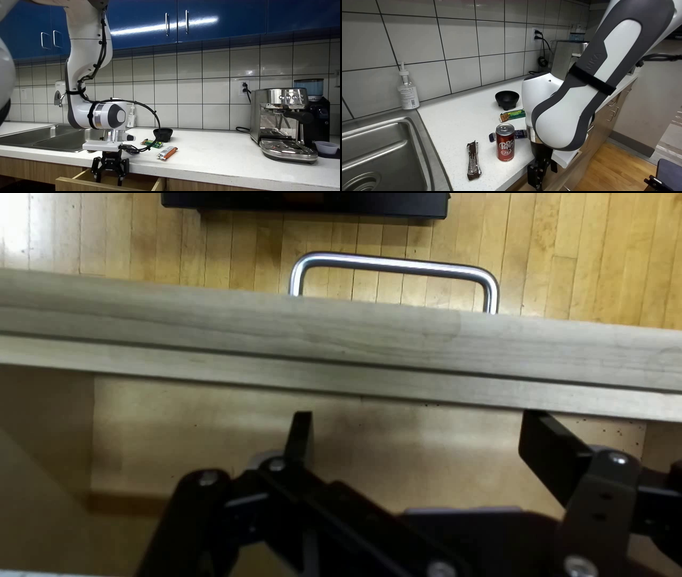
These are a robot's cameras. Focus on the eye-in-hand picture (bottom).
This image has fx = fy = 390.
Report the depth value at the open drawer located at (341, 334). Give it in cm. About 12.8 cm.
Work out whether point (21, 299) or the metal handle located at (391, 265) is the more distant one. That's the metal handle located at (391, 265).
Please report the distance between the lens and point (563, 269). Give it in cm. Its depth is about 92.1 cm.
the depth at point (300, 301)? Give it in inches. Roughly 5.0 in.
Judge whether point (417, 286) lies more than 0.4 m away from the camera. Yes
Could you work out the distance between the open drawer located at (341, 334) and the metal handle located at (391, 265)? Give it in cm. Roughly 8.5 cm.
